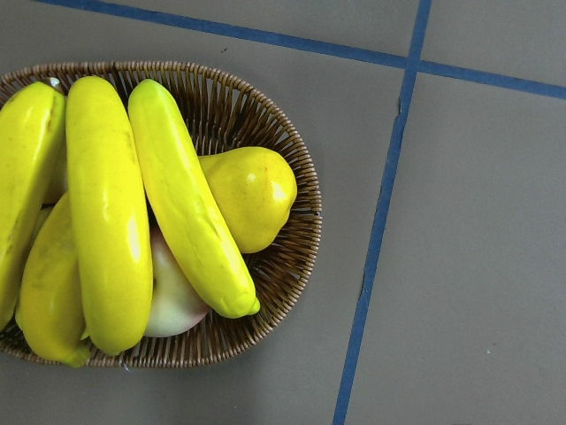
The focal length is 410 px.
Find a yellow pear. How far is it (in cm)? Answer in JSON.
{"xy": [251, 190], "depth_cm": 27.1}
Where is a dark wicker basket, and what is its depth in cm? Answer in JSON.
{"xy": [300, 176], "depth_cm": 30.8}
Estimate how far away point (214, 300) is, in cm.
26.2
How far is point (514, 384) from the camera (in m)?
0.344
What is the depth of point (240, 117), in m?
0.327
